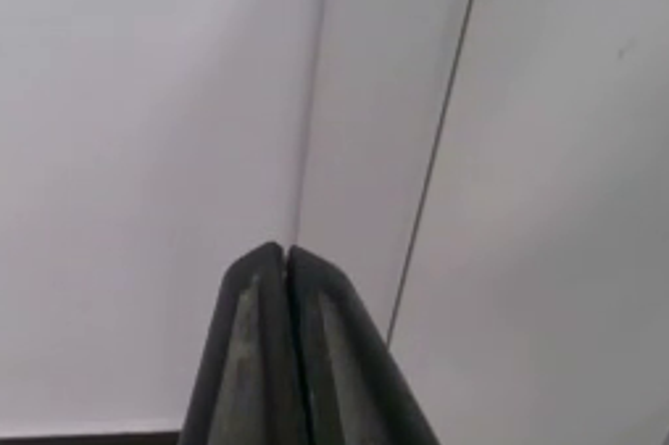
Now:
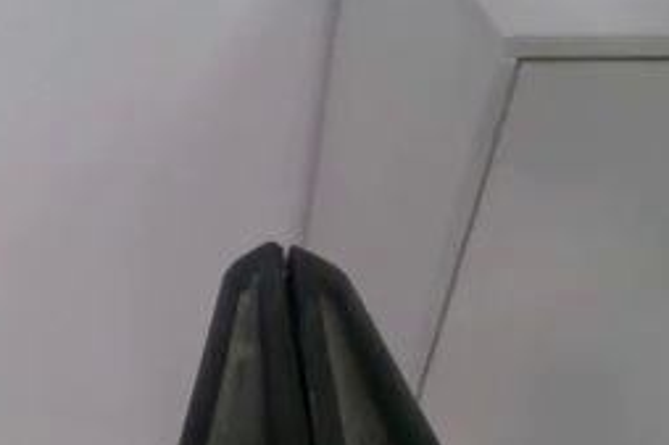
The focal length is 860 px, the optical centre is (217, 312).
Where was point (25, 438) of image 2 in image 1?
[35, 388]
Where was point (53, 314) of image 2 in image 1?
[62, 265]
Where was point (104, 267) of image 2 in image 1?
[109, 219]
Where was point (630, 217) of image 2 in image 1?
[582, 150]
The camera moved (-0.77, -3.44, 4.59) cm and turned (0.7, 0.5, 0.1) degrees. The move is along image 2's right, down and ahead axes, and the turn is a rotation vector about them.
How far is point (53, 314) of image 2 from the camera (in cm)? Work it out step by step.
In image 1: (62, 265)
Lens distortion: small
Without the rotation = (62, 265) rotated by (-0.7, -0.5, -0.1) degrees = (54, 276)
Disparity in y = 276 - 314 = -38 px
Pixels from centre = 276 - 312 = -36 px
Depth = (focal length * move down - pixels from centre * move ahead) / disparity = (860 * (-3.44) - (-36) * 4.59) / (-38) = (-2958.4 - (-165.24)) / (-38) = -2793.16 / (-38) = 73.5 cm
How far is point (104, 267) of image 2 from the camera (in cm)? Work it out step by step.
In image 1: (109, 219)
Lens distortion: small
Without the rotation = (109, 219) rotated by (-0.7, -0.5, -0.1) degrees = (101, 230)
Disparity in y = 230 - 267 = -37 px
Pixels from centre = 230 - 312 = -82 px
Depth = (focal length * move down - pixels from centre * move ahead) / disparity = (860 * (-3.44) - (-82) * 4.59) / (-37) = (-2958.4 - (-376.38)) / (-37) = -2582.02 / (-37) = 69.8 cm
